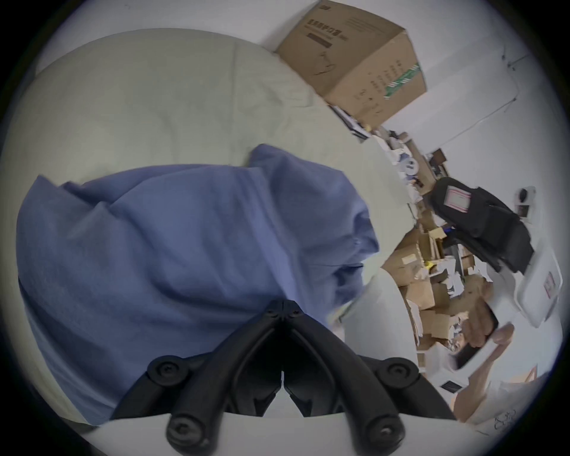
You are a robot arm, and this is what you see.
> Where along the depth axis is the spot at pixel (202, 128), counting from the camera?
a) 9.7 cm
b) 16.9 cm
b
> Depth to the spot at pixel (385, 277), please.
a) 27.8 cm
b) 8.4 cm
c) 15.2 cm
a
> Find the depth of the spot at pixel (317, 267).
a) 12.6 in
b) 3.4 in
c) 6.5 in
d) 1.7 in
c
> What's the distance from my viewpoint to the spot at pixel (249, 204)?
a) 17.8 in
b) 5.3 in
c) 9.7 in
b
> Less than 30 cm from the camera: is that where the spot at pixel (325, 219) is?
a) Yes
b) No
a
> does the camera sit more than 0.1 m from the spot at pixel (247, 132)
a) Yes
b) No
a
